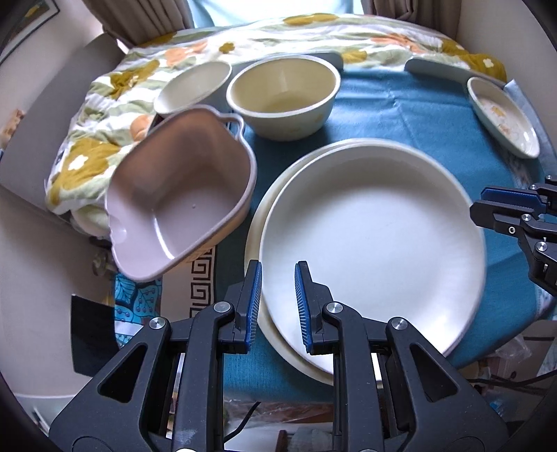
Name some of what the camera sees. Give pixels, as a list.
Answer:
- window [272,10]

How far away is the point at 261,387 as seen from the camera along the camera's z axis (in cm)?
13.1

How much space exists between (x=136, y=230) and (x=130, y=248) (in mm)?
27

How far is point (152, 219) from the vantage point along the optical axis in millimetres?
205

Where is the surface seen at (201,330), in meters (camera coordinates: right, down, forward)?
(-0.027, 0.041, 0.063)

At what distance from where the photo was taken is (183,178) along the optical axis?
22.2 centimetres

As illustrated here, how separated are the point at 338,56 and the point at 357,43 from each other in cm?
54.4

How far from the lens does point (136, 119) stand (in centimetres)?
55.2

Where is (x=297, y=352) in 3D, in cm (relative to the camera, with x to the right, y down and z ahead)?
(1.1, 8.5, 11.0)

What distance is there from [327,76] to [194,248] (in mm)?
201

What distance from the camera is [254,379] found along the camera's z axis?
13.5cm

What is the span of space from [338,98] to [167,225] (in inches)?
9.78

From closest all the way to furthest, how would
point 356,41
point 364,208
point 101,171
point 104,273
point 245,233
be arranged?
point 364,208
point 245,233
point 101,171
point 356,41
point 104,273

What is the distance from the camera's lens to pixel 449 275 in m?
0.128

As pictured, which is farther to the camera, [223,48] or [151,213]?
[223,48]

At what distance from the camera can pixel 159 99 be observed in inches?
8.89

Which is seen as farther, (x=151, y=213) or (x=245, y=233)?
(x=151, y=213)

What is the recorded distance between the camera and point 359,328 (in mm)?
64
